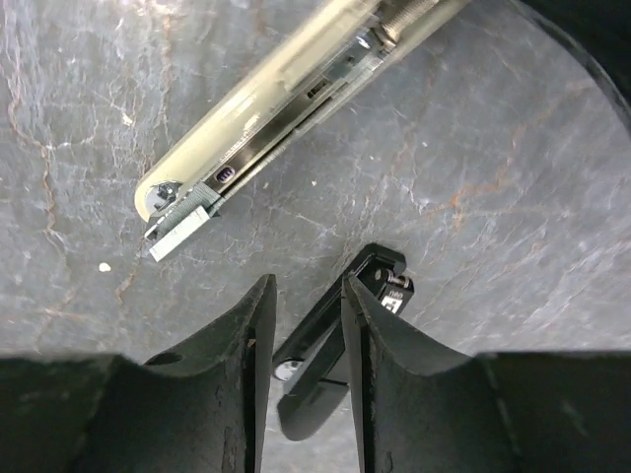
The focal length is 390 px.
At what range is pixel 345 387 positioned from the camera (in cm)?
25.6

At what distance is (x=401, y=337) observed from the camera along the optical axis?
8.8 centimetres

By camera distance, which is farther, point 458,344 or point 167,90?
point 458,344

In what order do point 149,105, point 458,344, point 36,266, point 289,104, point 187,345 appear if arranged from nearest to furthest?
point 187,345
point 289,104
point 149,105
point 36,266
point 458,344

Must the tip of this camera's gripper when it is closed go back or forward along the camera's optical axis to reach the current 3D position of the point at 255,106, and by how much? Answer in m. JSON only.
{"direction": "forward", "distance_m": 0.033}

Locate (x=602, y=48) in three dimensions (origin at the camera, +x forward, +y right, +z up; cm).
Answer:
(8.9, 6.7, 4.4)

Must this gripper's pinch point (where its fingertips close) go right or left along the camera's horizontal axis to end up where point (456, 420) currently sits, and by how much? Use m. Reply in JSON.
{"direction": "right", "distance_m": 0.021}

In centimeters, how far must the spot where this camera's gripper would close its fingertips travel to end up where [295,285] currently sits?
11.3

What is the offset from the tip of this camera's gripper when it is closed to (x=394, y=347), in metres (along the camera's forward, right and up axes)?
(-0.067, 0.020, -0.005)

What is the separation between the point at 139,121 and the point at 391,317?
14.9cm

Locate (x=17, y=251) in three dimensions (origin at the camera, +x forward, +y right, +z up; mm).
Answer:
(216, -168, -8)

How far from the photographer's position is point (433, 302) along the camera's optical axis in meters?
0.290

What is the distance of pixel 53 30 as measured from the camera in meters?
0.153

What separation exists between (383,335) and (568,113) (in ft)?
0.620

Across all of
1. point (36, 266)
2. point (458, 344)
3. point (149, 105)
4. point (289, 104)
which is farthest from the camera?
point (458, 344)

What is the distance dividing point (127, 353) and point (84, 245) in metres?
0.105

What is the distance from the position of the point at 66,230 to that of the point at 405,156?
191 millimetres

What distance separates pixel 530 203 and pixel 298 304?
16.7 centimetres

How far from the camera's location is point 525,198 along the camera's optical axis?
238 millimetres

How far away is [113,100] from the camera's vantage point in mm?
172

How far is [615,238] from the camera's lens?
0.272 metres

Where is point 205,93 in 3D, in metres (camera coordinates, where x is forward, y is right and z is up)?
(0.175, -0.049, 0.066)

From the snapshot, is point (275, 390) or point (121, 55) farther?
point (275, 390)

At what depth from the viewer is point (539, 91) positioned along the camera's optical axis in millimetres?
195

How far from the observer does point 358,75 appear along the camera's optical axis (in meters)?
0.151

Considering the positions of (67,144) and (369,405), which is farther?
(67,144)

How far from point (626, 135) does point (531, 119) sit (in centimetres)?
6.4
